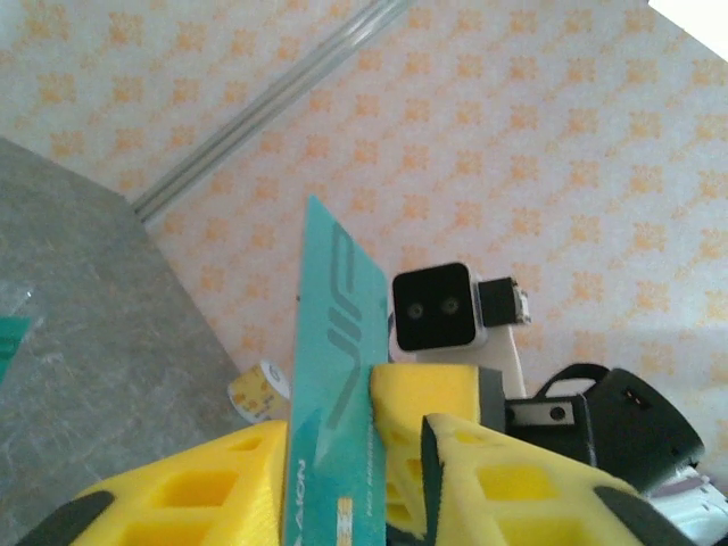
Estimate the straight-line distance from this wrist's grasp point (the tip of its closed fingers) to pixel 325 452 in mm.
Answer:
10

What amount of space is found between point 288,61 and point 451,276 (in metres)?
0.749

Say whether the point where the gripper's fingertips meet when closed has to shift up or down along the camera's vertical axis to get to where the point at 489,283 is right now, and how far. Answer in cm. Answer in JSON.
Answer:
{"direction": "up", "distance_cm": 3.0}

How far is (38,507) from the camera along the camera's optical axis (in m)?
0.299

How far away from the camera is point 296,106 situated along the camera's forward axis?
864mm

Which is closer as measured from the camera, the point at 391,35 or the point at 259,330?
the point at 259,330

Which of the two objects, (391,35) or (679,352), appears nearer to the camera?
(679,352)

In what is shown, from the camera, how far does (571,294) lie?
0.714 meters

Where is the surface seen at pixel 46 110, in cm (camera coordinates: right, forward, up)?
(-43.5, 61.6, 22.7)

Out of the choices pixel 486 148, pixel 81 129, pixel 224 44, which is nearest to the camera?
pixel 81 129

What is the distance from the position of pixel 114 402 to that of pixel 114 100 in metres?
0.472

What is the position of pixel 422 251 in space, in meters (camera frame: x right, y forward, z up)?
(0.110, 0.770, 0.038)

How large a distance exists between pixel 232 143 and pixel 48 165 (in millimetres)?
309

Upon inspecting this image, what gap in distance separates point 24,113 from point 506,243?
73.4cm

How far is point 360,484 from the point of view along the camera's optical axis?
4.32 inches

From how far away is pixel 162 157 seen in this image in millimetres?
817

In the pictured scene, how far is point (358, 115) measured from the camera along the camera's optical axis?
0.838 metres

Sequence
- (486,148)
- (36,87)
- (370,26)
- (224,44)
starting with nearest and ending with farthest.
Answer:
(36,87), (224,44), (486,148), (370,26)

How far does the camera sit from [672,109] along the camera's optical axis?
2.398ft

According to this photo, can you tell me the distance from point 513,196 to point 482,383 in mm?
677

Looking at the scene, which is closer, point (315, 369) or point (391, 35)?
point (315, 369)

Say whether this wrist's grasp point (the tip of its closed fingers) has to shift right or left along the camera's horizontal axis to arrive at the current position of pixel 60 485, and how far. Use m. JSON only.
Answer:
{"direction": "left", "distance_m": 0.219}

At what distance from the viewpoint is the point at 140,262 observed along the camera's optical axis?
70.1 centimetres

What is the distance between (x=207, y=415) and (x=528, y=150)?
0.654m

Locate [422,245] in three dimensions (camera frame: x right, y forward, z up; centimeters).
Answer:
(11.0, 77.2, 5.0)

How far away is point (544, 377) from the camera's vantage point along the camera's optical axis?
2.294 feet

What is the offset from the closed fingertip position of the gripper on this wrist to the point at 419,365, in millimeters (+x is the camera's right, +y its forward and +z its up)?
(17, 42, 7)
